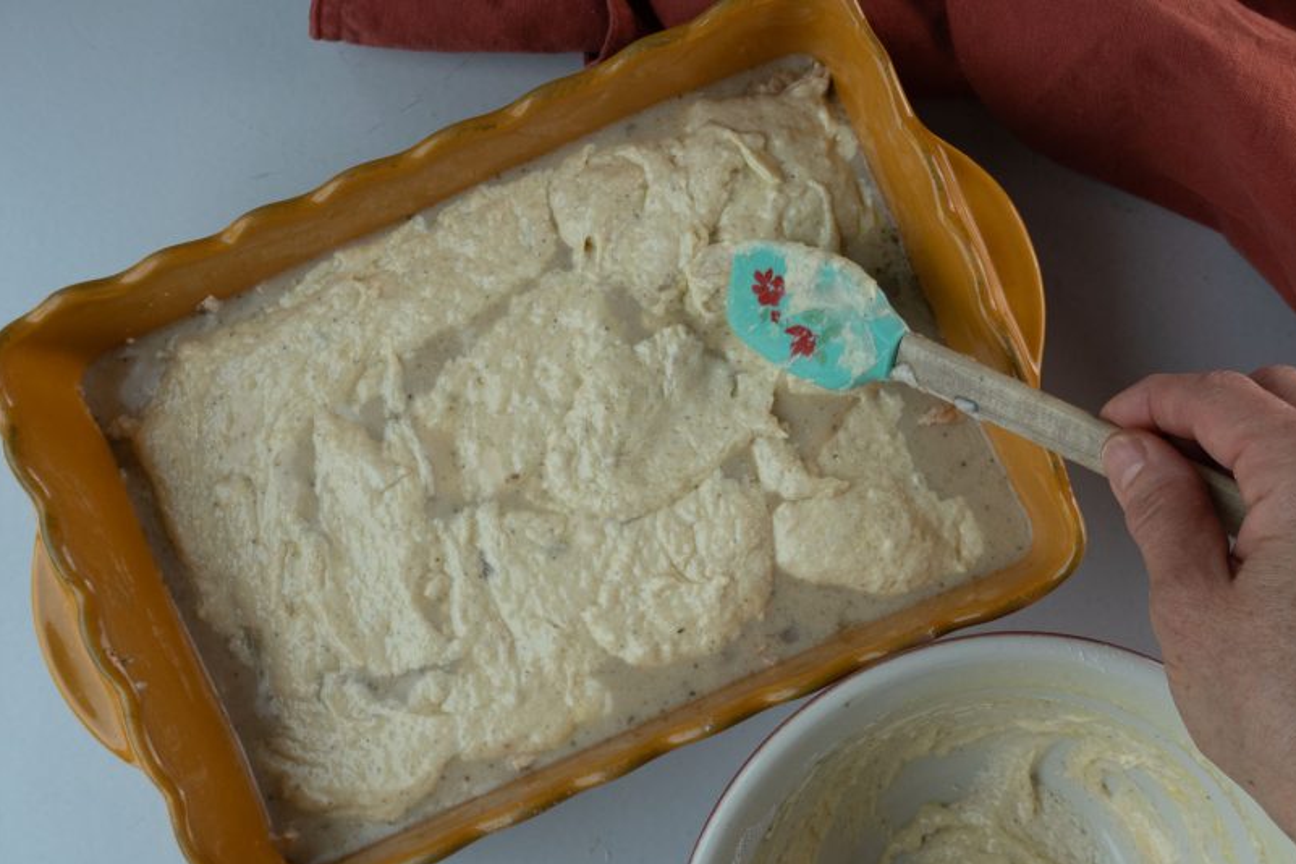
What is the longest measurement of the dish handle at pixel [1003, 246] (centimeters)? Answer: It's 8 centimeters long.
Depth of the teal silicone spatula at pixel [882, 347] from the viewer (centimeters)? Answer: 67 centimeters or so.
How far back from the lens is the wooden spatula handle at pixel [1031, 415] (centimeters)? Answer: Looks like 63 centimeters.
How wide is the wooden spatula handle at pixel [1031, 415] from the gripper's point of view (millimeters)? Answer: Probably around 15 millimeters.
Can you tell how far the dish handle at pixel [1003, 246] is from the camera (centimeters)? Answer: About 69 centimeters.
